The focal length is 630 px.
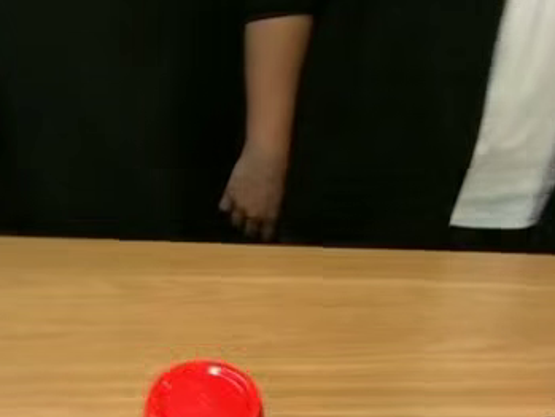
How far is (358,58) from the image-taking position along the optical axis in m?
0.682

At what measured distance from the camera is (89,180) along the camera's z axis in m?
0.771

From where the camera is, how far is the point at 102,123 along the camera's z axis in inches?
29.18

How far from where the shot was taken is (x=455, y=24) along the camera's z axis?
654mm

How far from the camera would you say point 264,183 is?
746 mm

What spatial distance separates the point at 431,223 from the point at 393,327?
0.724 feet

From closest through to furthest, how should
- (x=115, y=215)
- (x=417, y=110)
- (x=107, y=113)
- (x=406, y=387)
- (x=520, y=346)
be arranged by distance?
(x=406, y=387)
(x=520, y=346)
(x=417, y=110)
(x=107, y=113)
(x=115, y=215)

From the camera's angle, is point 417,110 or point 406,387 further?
point 417,110

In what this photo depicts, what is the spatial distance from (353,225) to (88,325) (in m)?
0.353

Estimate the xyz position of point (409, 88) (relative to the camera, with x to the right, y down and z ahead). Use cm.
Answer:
(13.9, -12.7, 68.4)

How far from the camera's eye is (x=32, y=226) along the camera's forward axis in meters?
0.793

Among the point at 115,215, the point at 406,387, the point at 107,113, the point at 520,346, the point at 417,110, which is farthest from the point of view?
the point at 115,215

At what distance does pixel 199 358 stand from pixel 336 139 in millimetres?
320

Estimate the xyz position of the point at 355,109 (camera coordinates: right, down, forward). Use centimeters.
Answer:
(8.5, -10.9, 70.3)

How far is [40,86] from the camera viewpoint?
2.333ft

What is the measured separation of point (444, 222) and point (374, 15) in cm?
25.6

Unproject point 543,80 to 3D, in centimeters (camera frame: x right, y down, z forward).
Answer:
(27.8, -13.4, 68.4)

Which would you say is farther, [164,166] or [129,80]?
[164,166]

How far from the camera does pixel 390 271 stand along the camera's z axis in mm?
653

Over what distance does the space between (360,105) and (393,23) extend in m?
0.092

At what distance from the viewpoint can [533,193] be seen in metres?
0.750

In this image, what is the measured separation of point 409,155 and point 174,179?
28.8 cm

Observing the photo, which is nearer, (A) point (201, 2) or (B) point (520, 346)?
(B) point (520, 346)
